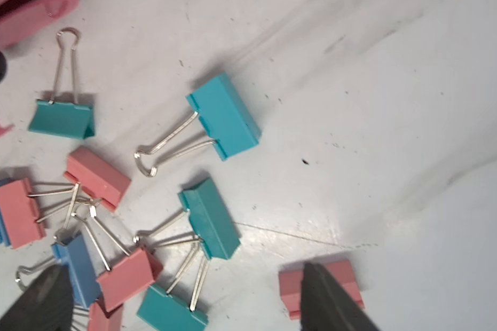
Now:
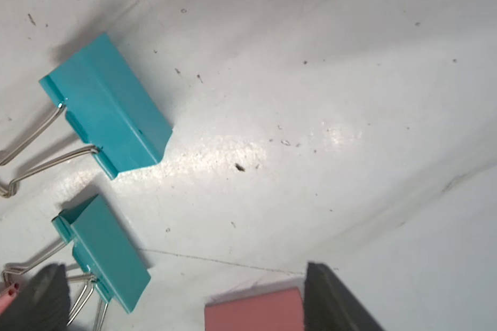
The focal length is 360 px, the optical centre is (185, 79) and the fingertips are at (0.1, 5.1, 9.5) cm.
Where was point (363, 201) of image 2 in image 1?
[391, 189]
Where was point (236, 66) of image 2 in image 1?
[303, 94]
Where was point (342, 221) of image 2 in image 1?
[378, 205]
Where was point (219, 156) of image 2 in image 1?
[291, 153]
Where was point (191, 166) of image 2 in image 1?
[272, 159]
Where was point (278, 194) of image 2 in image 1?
[331, 183]
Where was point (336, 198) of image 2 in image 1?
[372, 187]
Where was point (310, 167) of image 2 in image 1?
[353, 163]
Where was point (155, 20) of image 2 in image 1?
[254, 65]
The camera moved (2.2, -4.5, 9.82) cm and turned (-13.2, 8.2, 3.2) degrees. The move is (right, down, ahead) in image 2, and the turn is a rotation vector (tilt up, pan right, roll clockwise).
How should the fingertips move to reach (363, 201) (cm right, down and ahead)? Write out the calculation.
In image 1: (391, 189)
Lens distortion: small
Without the rotation = (391, 189) rotated by (13.2, -8.2, -3.2) degrees = (324, 90)
Disparity in y = 90 - 201 = -111 px
Pixels from centre = 90 - 79 = 11 px
Depth = (focal length * move down - pixels from centre * move ahead) / disparity = (360 * (-4.5) - 11 * 9.82) / (-111) = (-1620 - 108.02) / (-111) = -1728.02 / (-111) = 15.6 cm
Right of the camera ~ 7.7 cm
Down from the camera ~ 4.9 cm
From the fingertips = (right, down, depth) - fingertips = (7.7, 4.9, 15.6) - (0.1, 5.1, 9.5) = (7.6, -0.2, 6.1) cm
Between the fingers? no
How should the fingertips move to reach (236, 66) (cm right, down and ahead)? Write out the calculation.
In image 1: (303, 94)
Lens distortion: small
Without the rotation = (303, 94) rotated by (13.2, -8.2, -3.2) degrees = (248, 6)
Disparity in y = 6 - 66 = -60 px
Pixels from centre = 6 - 79 = -73 px
Depth = (focal length * move down - pixels from centre * move ahead) / disparity = (360 * (-4.5) - (-73) * 9.82) / (-60) = (-1620 - (-716.86)) / (-60) = -903.14 / (-60) = 15.1 cm
Right of the camera = (x - centre x) * depth / focal length = (236 - 185) * 15.1 / 360 = 2.1 cm
Down from the camera = (y - centre y) * depth / focal length = (66 - 79) * 15.1 / 360 = -0.5 cm
From the fingertips = (right, down, depth) - fingertips = (2.1, -0.5, 15.1) - (0.1, 5.1, 9.5) = (2.0, -5.6, 5.6) cm
Between the fingers? no
